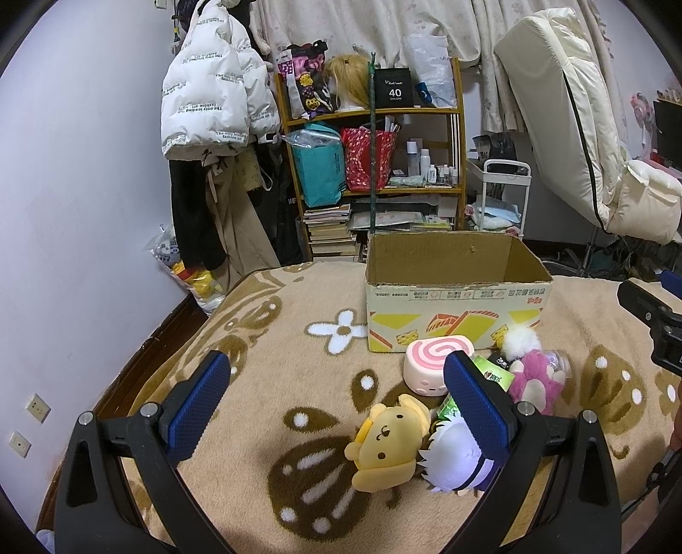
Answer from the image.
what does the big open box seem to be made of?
it looks like it's made of cardboard.
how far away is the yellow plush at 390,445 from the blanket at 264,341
Approximately 25.6 centimeters.
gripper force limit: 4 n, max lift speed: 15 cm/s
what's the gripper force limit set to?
4 n
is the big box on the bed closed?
no, it's open
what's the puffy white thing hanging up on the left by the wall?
it's a white puffer jacket with small dark lettering on it.
